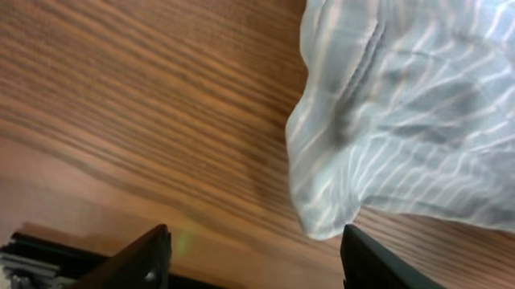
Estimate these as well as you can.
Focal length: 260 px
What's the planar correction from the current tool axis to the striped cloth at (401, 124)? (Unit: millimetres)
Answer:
It's 68 mm to the right and 27 mm up.
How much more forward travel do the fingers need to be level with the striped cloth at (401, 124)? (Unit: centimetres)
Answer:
The striped cloth at (401, 124): 4.4 cm.
